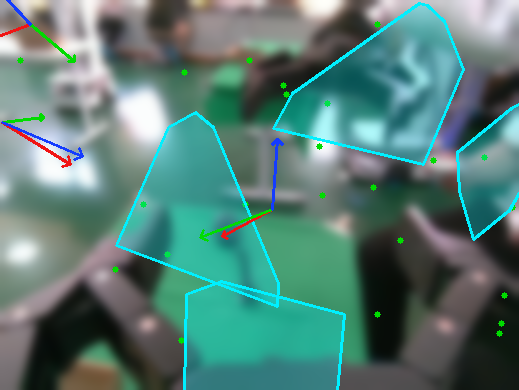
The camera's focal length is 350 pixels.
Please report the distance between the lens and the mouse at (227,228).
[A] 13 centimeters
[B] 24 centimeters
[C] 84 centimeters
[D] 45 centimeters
[C] 84 centimeters
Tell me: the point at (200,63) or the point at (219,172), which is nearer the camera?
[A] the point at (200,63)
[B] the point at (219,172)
[B] the point at (219,172)
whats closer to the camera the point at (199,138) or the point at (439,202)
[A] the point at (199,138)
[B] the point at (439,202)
[B] the point at (439,202)
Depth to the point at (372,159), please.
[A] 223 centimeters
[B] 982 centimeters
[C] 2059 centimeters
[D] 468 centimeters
[A] 223 centimeters
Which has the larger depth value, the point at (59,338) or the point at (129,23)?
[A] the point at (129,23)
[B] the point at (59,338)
[A] the point at (129,23)
